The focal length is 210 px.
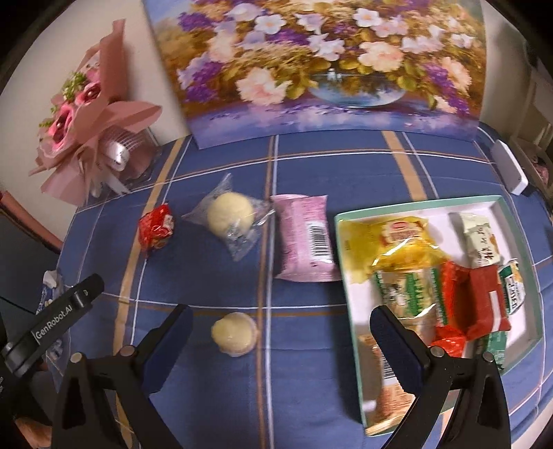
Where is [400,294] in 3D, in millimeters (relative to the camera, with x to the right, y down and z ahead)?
(115, 50, 175)

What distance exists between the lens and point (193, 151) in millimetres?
379

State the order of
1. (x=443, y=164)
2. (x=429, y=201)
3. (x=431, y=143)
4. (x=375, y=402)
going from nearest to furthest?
(x=375, y=402) < (x=429, y=201) < (x=443, y=164) < (x=431, y=143)

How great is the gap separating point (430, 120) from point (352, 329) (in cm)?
38.9

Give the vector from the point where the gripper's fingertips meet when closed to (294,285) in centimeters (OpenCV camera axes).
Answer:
(1.5, 0.9, 9.6)

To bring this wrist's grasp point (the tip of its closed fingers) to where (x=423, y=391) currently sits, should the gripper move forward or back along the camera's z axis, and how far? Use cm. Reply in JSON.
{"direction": "back", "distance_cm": 8.6}

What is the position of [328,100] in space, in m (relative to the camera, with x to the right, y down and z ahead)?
(0.081, -0.234, 0.286)

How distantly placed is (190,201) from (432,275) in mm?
349

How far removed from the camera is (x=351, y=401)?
157mm

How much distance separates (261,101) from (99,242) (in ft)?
1.385

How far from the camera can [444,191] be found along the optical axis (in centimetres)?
23.8

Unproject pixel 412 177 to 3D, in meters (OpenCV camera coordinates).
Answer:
(0.196, -0.096, 0.259)

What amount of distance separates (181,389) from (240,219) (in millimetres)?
219

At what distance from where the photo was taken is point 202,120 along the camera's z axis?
324 millimetres

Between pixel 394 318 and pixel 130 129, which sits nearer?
pixel 394 318

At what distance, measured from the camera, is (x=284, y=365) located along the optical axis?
188 mm

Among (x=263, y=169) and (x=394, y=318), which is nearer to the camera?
(x=394, y=318)

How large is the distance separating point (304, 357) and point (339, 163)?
0.861 ft

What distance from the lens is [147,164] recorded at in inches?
14.77

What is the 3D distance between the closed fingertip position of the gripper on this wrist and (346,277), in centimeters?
8.6

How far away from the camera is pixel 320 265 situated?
0.204 metres

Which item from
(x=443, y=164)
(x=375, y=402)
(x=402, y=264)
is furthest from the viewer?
(x=443, y=164)

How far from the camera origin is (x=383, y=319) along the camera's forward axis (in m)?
0.086

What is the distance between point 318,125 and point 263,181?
0.492 ft

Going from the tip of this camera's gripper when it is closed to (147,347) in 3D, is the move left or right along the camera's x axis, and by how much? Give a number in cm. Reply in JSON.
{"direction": "left", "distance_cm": 5.3}

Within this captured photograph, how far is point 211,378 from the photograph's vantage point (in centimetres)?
19.0

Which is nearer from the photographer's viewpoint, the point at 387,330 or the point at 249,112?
the point at 387,330
